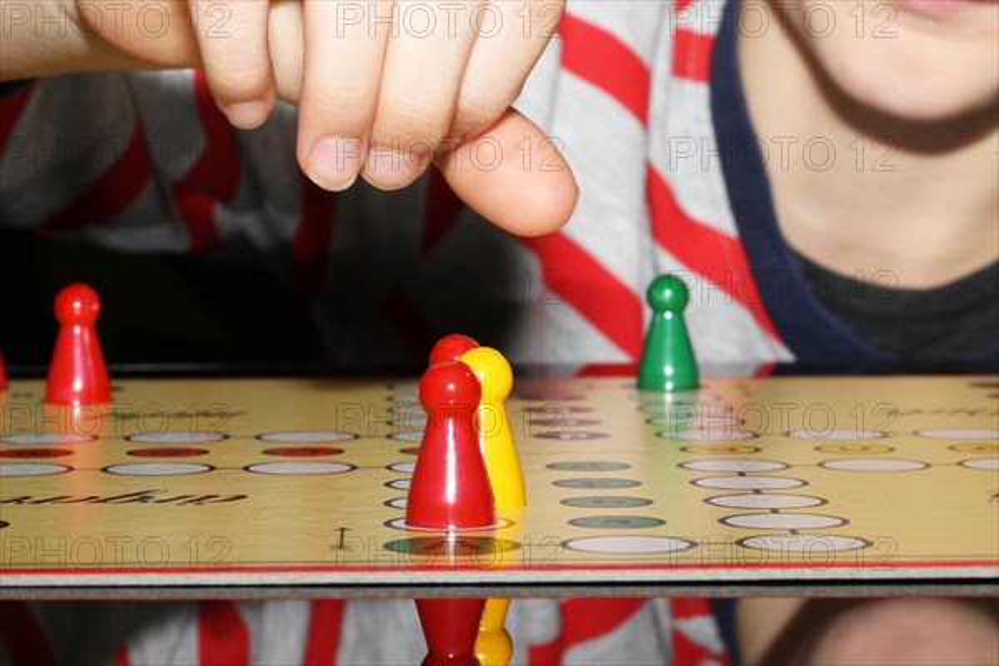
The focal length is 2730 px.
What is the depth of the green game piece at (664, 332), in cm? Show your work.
Edges: (668, 273), (668, 392)
True size: about 2.6 cm
Size in the image = 392 - 273 = 119 px
Distance from the camera = focal length * true size / size in the image = 2730 * 2.6 / 119 = 59.6 cm
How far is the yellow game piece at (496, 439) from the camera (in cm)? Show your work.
Edges: (482, 347), (519, 509)
True size: about 2.9 cm
Size in the image = sqrt((519 - 482)^2 + (509 - 347)^2) = 166 px
Distance from the camera = focal length * true size / size in the image = 2730 * 2.9 / 166 = 47.7 cm
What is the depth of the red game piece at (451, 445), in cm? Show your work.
Edges: (451, 361), (450, 531)
True size: about 2.9 cm
Size in the image = sqrt((451 - 450)^2 + (531 - 361)^2) = 170 px
Distance from the camera = focal length * true size / size in the image = 2730 * 2.9 / 170 = 46.6 cm
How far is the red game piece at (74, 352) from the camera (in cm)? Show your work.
Edges: (78, 282), (78, 407)
True size: about 2.6 cm
Size in the image = 407 - 282 = 125 px
Distance from the camera = focal length * true size / size in the image = 2730 * 2.6 / 125 = 56.8 cm
